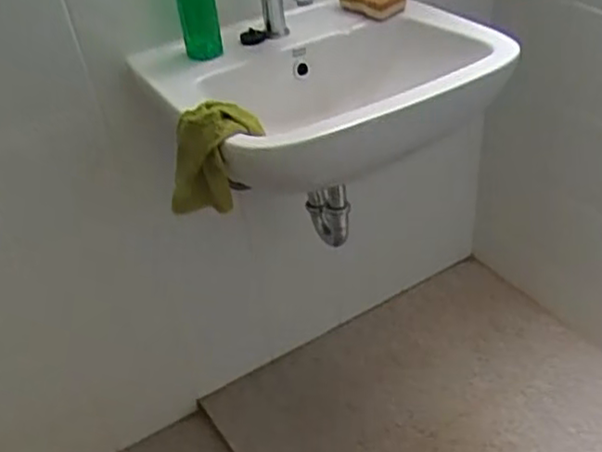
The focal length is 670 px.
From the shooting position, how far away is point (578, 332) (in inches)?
59.10

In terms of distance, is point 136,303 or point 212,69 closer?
point 212,69

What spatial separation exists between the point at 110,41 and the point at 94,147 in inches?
8.10

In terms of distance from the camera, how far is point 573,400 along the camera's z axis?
55.16 inches

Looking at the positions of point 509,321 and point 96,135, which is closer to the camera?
point 96,135

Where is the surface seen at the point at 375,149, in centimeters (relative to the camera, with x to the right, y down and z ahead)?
(10.3, -10.3, 92.9)

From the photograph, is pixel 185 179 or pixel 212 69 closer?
pixel 185 179

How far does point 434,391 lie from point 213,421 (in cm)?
50.4

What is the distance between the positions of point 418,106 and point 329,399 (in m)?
0.804

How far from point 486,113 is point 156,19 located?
1.640 feet

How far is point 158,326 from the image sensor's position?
1.423m

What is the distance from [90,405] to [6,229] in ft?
1.606

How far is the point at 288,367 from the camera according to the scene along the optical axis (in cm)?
157.3

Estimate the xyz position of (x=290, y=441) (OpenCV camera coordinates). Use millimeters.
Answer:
(-23, 466, 1408)

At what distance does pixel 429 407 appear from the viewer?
143.3 centimetres

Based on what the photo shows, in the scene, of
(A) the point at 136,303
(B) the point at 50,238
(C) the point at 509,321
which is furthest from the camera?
(C) the point at 509,321

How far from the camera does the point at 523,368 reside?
1489 millimetres

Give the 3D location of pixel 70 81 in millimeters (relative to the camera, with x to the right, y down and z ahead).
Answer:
(-344, -214, 1073)

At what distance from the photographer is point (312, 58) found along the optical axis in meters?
1.092

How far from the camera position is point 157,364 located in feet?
4.826

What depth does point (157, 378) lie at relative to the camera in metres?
1.488

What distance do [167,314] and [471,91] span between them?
2.624 ft

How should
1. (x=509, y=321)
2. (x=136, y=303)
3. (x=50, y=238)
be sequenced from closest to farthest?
(x=50, y=238) < (x=136, y=303) < (x=509, y=321)
